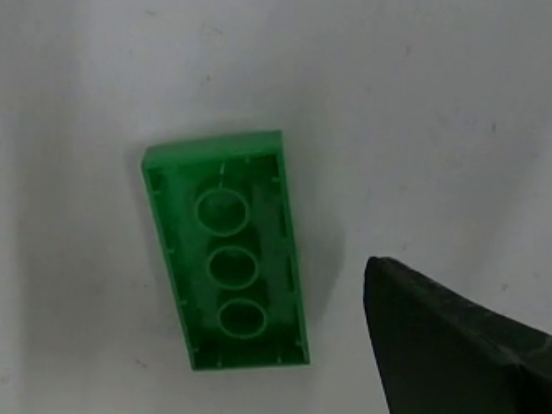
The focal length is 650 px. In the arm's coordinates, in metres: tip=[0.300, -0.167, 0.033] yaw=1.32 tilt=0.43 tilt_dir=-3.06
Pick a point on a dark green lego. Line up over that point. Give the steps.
Dark green lego: at (229, 250)
Spot straight below the gripper: (173, 250)
Offset right in the picture ~ 0.013 m
Offset up in the picture ~ -0.002 m
Picture right, in the arm's axes = (cos(yaw), sin(yaw)) = (cos(1.32), sin(1.32)) = (0.248, 0.969)
Picture up, in the arm's axes = (-sin(yaw), cos(yaw)) = (-0.969, 0.248)
Move = offset right * picture right + offset up * picture up = 0.013 * (0.248, 0.969) + (-0.002) * (-0.969, 0.248) = (0.005, 0.012) m
Target = tip + move = (0.300, -0.167) + (0.005, 0.012) = (0.305, -0.155) m
Distance to move = sqrt(0.005**2 + 0.012**2) = 0.013 m
Lined up to begin with (within 0.02 m)? 0.013 < 0.02, so yes
